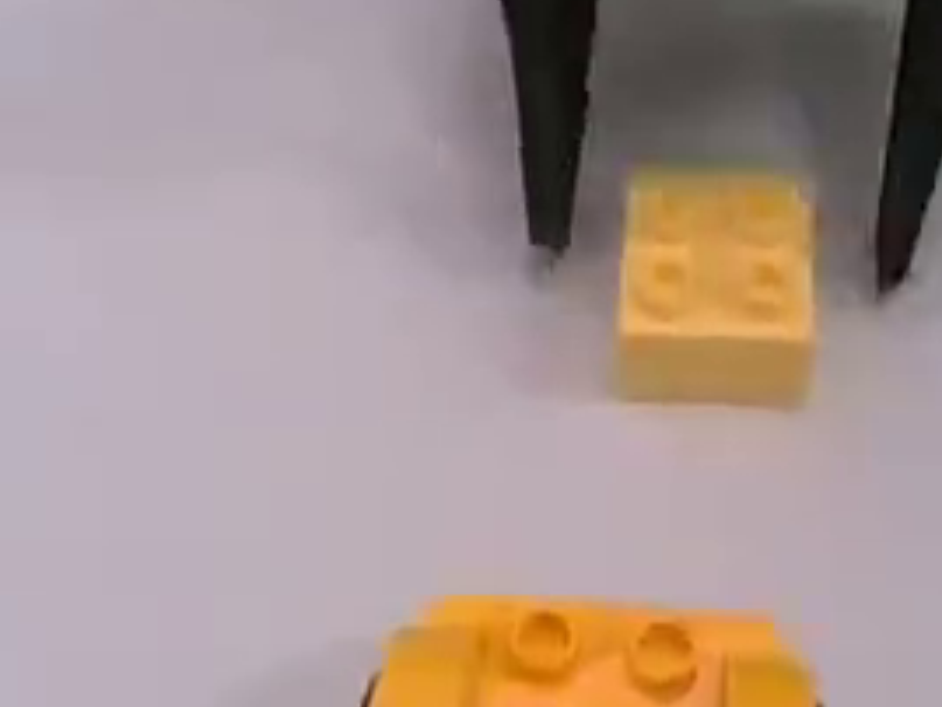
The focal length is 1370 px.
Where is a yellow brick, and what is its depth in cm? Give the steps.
Position in the image: (712, 285)
Opposite edges: (716, 169), (716, 404)
Size in the image = 404 - 169 = 235 px
Actual size ≈ 4.1 cm
Depth = focal length × actual size / size in the image = 1370 × 4.1 / 235 = 23.9 cm
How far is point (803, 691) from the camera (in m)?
0.173
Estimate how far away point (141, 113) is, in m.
0.276
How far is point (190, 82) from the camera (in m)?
0.281
